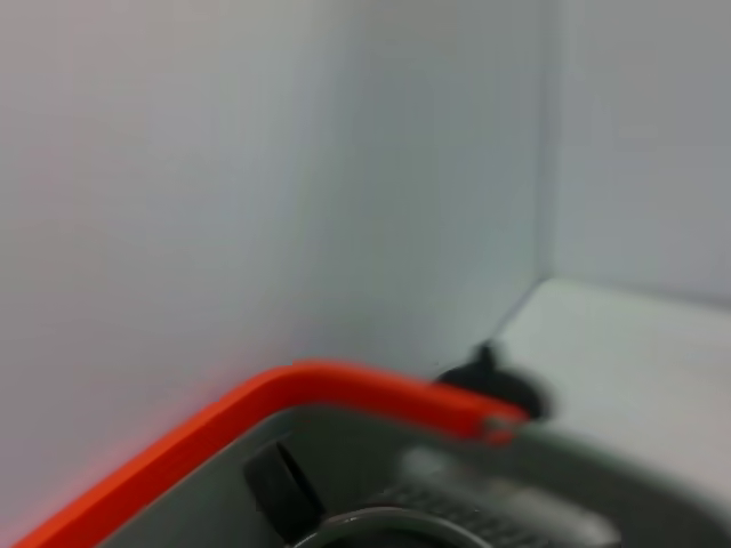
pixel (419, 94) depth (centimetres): 46.7
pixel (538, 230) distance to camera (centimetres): 74.6
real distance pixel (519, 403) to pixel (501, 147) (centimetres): 24.8
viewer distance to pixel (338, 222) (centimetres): 41.9
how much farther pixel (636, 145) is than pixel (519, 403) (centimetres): 27.0
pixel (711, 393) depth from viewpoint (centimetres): 62.2
